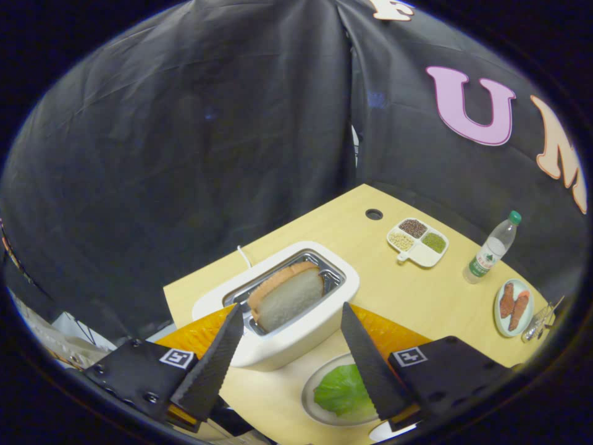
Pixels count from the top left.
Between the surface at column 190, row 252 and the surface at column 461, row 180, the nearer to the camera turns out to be the surface at column 461, row 180.
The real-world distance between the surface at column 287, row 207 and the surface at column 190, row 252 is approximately 439 millimeters.
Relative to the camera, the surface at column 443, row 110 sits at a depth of 405 millimeters.
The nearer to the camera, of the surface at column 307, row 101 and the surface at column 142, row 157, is the surface at column 142, row 157.
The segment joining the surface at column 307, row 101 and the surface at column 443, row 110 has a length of 465 millimeters.
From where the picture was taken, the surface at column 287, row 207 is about 832 millimeters away.
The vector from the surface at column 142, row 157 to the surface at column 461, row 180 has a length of 975 millimeters.
